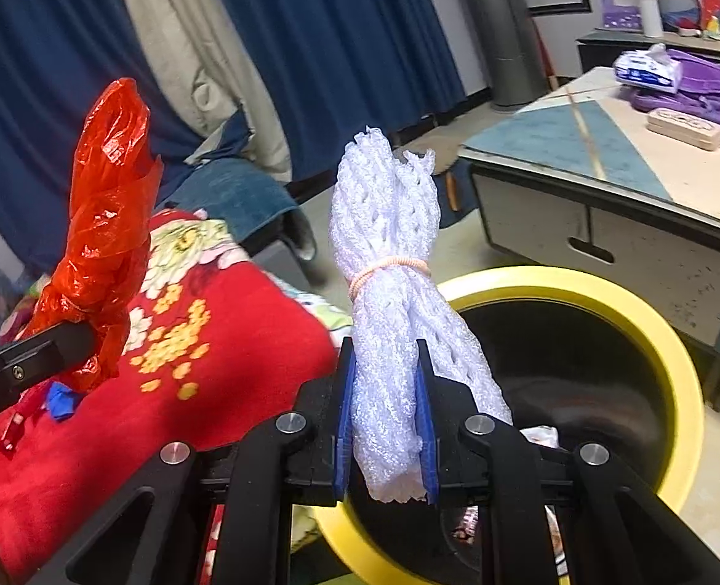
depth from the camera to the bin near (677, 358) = 18 centimeters
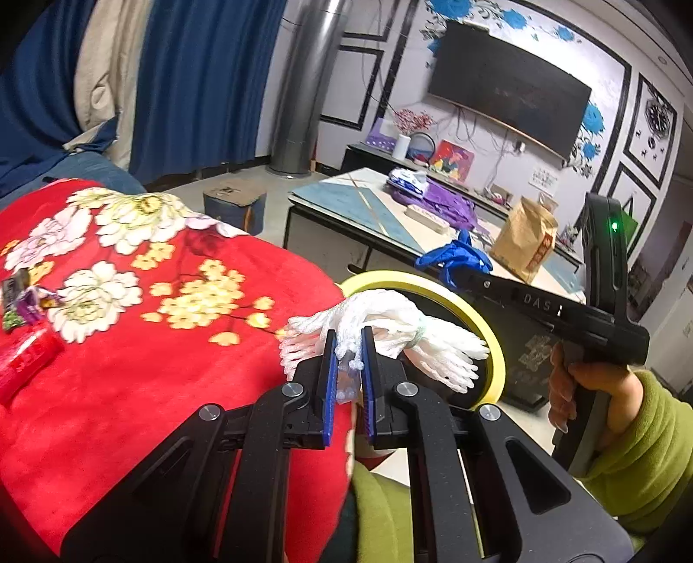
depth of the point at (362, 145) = 194 centimeters
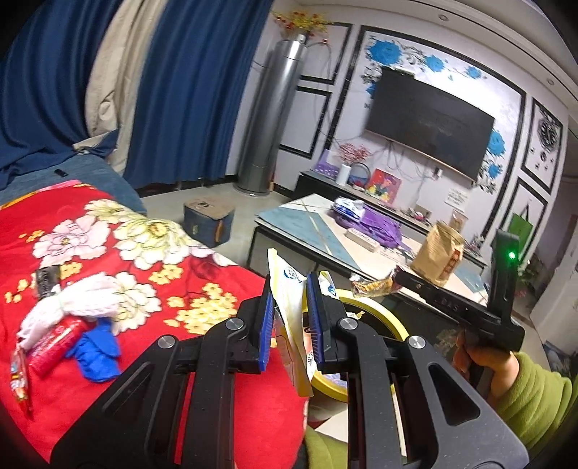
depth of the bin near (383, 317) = 45 centimeters
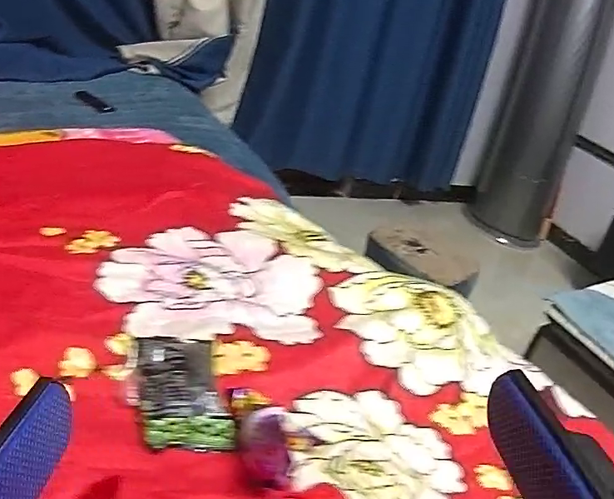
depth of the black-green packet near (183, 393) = 26 centimeters
